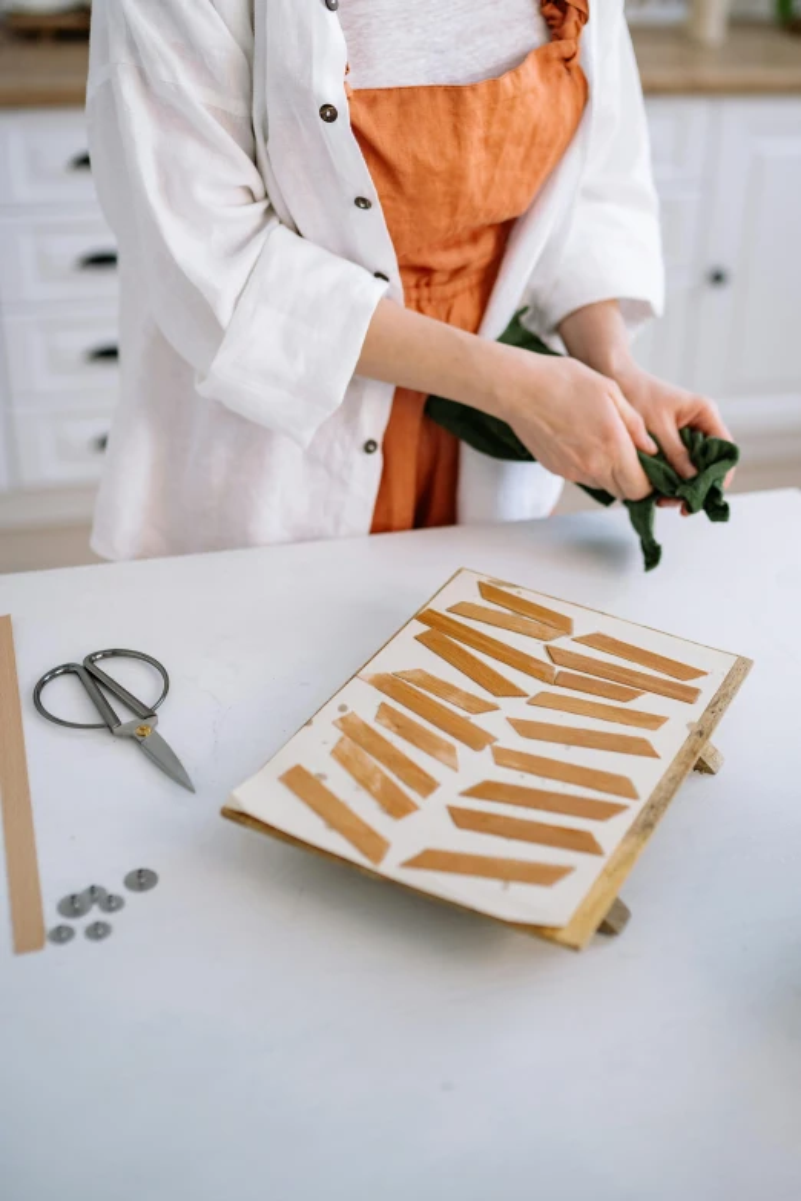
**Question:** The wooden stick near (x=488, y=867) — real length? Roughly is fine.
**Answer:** Around 12cm

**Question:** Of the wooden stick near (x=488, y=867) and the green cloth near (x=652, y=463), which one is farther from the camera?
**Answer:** The green cloth

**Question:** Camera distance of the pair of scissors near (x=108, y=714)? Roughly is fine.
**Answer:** Around 151cm

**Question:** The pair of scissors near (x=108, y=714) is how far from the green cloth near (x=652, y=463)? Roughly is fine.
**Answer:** Around 55cm

